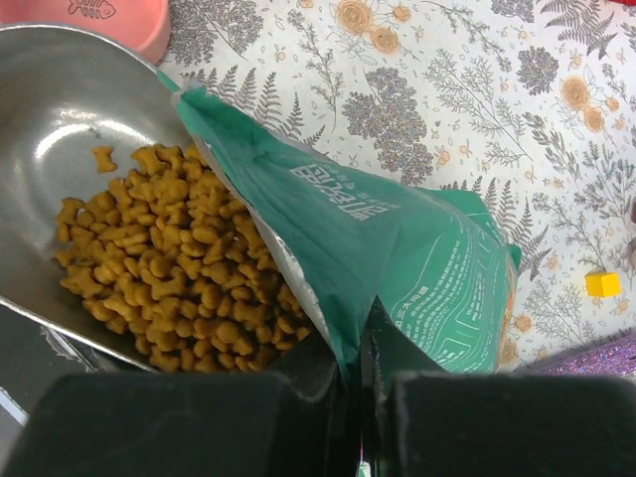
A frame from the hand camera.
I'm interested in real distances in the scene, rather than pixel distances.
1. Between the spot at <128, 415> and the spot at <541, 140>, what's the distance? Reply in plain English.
~22 in
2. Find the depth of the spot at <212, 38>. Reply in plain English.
17 in, roughly.
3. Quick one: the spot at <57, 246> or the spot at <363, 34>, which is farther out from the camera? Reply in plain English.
That would be the spot at <363, 34>.
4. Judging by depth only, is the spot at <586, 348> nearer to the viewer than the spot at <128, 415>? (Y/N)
N.
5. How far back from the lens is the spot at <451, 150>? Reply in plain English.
Roughly 19 in from the viewpoint.
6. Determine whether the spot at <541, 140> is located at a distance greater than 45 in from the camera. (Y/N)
N.
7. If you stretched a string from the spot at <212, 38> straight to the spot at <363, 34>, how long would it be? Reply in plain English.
It comes to 6 in.
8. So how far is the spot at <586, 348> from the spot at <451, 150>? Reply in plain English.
That's roughly 12 in.
